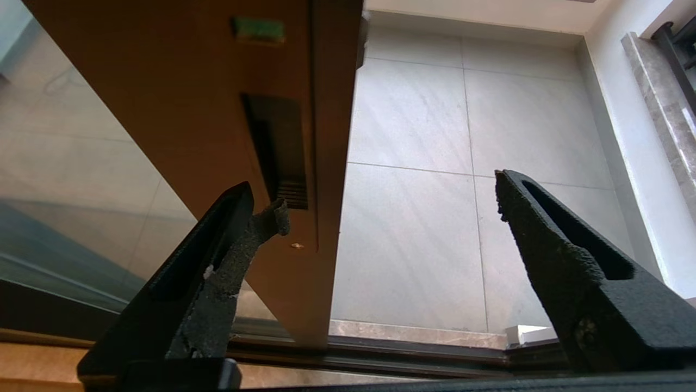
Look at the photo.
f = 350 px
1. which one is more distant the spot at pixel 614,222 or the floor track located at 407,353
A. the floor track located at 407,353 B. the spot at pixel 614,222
B.
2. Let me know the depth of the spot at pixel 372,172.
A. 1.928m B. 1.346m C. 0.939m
B.
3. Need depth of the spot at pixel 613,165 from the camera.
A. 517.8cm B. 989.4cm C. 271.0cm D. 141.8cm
D.
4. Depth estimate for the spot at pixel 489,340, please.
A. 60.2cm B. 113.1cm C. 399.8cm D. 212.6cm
B.
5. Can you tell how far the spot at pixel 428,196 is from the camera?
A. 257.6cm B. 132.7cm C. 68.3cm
B.
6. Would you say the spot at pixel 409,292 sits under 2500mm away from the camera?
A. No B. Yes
B.
